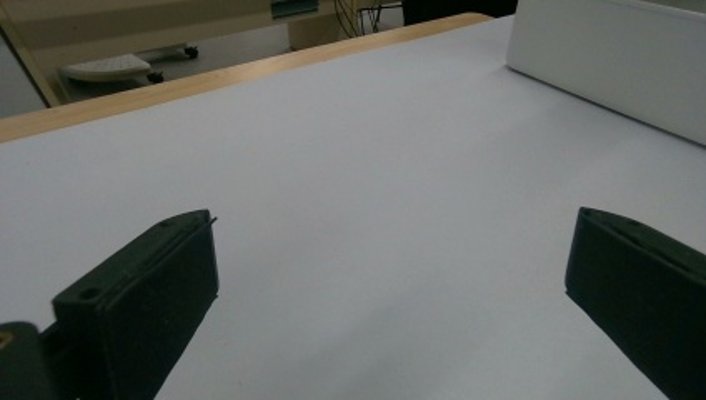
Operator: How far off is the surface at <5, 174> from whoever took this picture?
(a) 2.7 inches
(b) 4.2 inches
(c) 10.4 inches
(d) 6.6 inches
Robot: (c) 10.4 inches
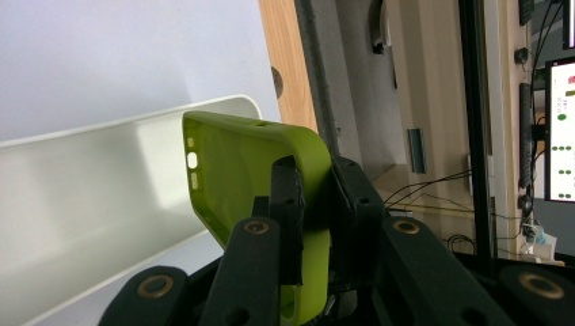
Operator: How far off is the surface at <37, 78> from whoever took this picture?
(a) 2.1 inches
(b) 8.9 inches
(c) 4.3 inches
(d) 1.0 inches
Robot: (b) 8.9 inches
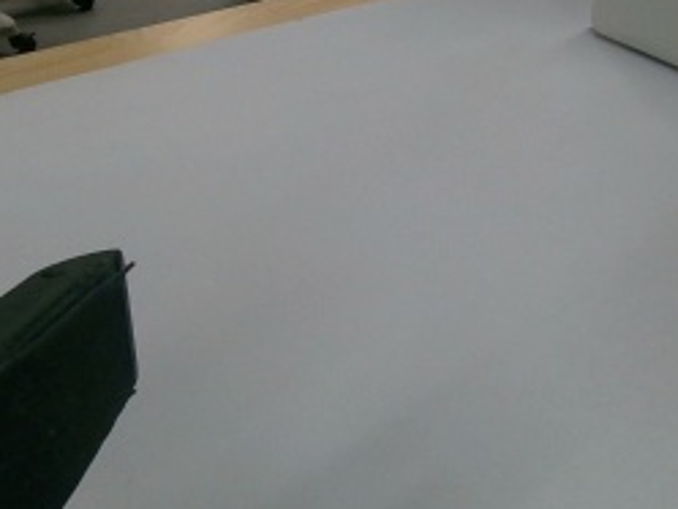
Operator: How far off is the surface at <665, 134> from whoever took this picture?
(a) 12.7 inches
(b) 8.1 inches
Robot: (a) 12.7 inches
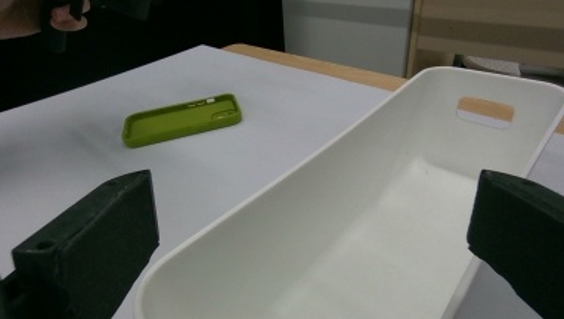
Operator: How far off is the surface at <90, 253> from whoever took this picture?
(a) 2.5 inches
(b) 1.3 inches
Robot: (a) 2.5 inches
